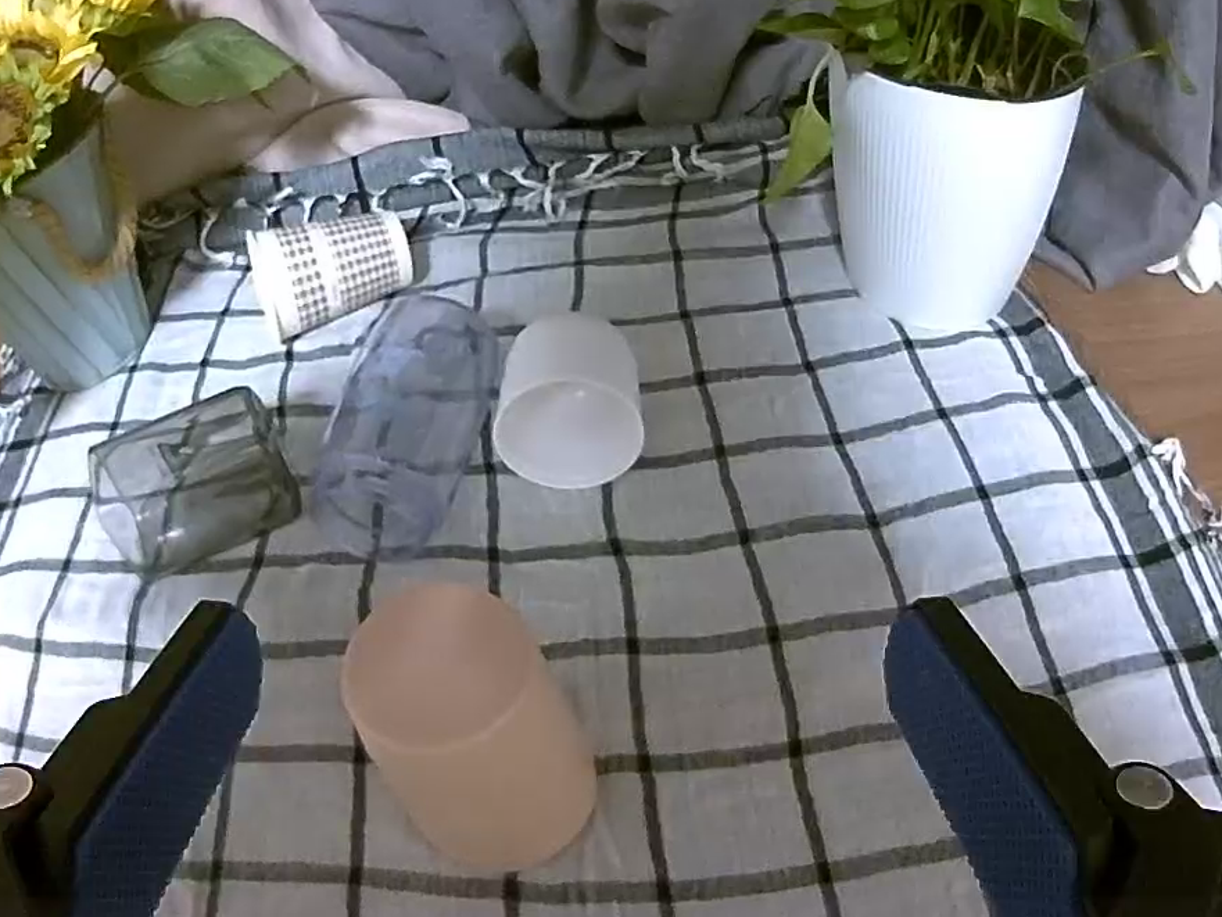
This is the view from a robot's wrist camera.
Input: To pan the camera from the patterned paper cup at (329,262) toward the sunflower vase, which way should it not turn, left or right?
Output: Right.
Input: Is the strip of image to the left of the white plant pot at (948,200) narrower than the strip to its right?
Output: No.
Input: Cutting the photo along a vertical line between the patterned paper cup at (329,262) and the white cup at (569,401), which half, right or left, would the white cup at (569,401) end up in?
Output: Right.
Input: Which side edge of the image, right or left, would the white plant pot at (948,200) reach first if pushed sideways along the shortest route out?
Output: Right.
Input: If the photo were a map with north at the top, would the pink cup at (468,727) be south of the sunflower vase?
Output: Yes.
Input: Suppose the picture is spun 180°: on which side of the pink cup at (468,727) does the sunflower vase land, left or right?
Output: Right.
